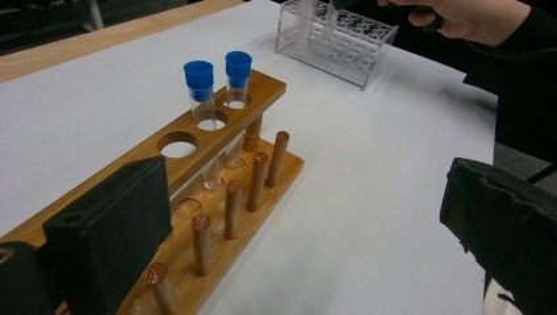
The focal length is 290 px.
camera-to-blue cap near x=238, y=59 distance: 7 inches
